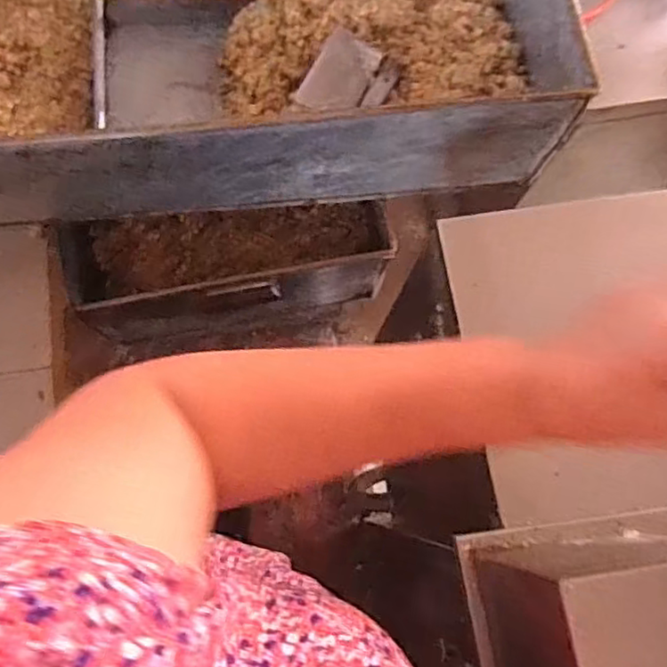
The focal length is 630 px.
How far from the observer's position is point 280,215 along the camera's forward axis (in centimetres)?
96.1

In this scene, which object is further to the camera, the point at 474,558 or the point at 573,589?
the point at 474,558

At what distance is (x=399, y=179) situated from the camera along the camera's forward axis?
80.4cm

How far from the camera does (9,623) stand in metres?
0.171

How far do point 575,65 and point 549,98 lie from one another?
6.8 cm

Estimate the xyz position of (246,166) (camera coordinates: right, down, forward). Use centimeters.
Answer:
(-10.3, -19.3, 72.0)

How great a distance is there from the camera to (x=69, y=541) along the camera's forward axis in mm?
198

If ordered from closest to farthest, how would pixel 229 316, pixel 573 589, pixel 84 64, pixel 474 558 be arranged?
pixel 573 589
pixel 474 558
pixel 84 64
pixel 229 316

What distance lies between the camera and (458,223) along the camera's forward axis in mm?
585

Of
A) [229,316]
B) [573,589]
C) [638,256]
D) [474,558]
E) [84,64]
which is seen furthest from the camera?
[229,316]

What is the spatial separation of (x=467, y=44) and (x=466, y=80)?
6.7 cm

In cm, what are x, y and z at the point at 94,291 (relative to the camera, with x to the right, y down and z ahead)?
(-39.0, -6.9, 100.3)

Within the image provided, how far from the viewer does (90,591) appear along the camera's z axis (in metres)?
0.190

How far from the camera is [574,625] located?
13.21 inches

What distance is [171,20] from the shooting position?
0.858 meters

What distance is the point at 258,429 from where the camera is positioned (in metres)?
0.313

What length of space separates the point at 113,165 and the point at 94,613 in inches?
23.44

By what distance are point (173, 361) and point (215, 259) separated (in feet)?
2.243

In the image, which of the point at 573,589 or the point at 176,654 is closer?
the point at 176,654

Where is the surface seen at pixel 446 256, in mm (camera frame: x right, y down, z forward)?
(100, -70, 583)

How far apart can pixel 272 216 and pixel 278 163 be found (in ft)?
0.806

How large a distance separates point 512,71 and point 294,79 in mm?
276

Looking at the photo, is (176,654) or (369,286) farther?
(369,286)
